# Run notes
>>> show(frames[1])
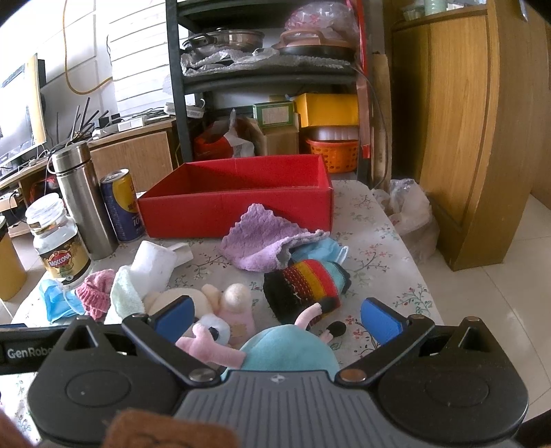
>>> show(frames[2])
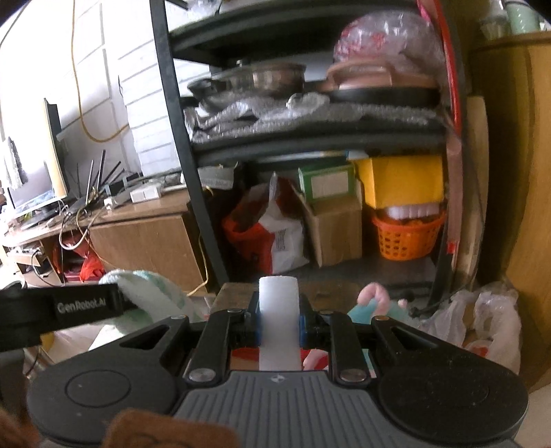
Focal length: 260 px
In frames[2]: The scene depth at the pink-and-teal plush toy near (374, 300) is 8 inches.
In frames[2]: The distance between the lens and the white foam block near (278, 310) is 4 inches.
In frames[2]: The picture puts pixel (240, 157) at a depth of 19 inches.
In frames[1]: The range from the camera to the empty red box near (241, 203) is 13 inches.
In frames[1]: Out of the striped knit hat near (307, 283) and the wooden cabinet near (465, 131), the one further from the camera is the wooden cabinet.
